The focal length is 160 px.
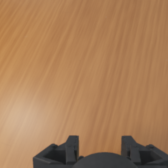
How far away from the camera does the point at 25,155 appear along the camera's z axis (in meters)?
0.262

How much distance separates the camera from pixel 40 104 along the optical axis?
29.5cm

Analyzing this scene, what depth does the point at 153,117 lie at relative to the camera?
24.8cm

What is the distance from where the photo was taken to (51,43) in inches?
13.70

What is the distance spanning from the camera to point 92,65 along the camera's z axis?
30.6 centimetres

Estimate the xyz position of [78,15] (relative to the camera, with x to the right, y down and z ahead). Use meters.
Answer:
(-0.012, -0.159, 0.367)

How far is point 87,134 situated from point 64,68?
13.4cm

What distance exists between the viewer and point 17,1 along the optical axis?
1.406 feet

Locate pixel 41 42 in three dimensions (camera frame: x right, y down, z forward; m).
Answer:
(-0.095, -0.092, 0.355)

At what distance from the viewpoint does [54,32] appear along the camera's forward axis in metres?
0.359

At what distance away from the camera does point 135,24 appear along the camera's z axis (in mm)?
326

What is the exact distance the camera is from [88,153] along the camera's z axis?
24.6 centimetres

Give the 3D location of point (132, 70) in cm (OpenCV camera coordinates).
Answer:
(8.9, -2.4, 28.6)
